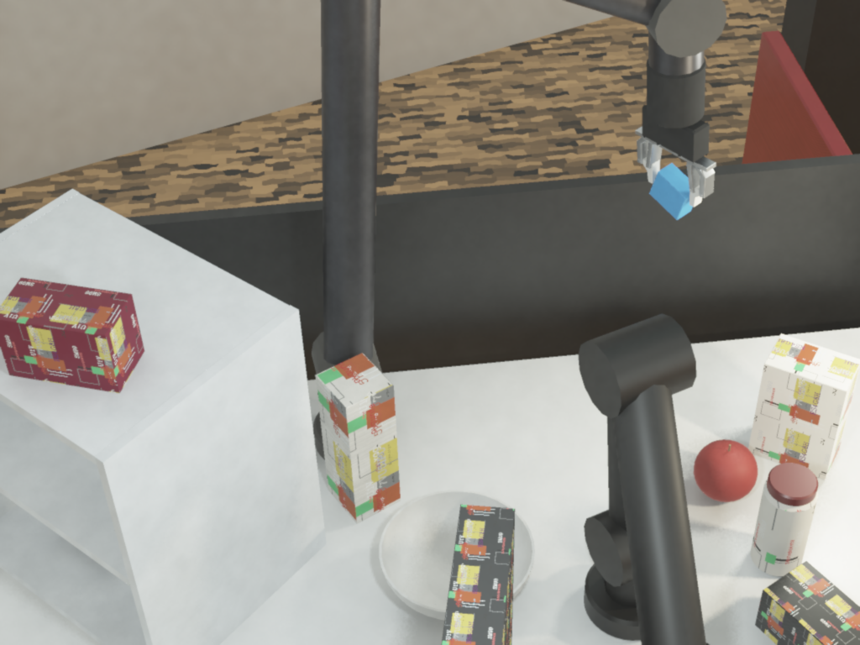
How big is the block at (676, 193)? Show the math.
Actual span ≈ 5.7 cm
Edges: (657, 174), (691, 208)
Span in pixels = √((691 − 657)² + (208 − 174)²) = 48 px
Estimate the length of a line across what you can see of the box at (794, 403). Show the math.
Actual span ≈ 10.7 cm
Edges: (759, 392), (845, 420)
Span in pixels = √((845 − 759)² + (420 − 392)²) = 90 px
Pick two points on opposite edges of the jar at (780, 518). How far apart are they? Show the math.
Actual span ≈ 5.8 cm
Edges: (758, 514), (810, 524)
Span in pixels = √((810 − 758)² + (524 − 514)²) = 53 px
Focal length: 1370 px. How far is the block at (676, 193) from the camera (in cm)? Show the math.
Distance = focal length × actual span ÷ span in pixels = 1370 × 5.7 ÷ 48 = 162.7 cm
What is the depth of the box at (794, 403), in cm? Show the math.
Distance = focal length × actual span ÷ span in pixels = 1370 × 10.7 ÷ 90 = 162.9 cm
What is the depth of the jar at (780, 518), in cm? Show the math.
Distance = focal length × actual span ÷ span in pixels = 1370 × 5.8 ÷ 53 = 149.9 cm
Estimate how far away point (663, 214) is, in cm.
185.3
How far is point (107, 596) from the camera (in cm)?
161.7
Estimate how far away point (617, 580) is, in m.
1.498
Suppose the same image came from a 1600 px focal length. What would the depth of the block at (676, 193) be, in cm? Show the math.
Distance = focal length × actual span ÷ span in pixels = 1600 × 5.7 ÷ 48 = 190.0 cm
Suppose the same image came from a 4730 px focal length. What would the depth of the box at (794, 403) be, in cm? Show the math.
Distance = focal length × actual span ÷ span in pixels = 4730 × 10.7 ÷ 90 = 562.3 cm
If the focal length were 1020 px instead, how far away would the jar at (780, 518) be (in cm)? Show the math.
Distance = focal length × actual span ÷ span in pixels = 1020 × 5.8 ÷ 53 = 111.6 cm
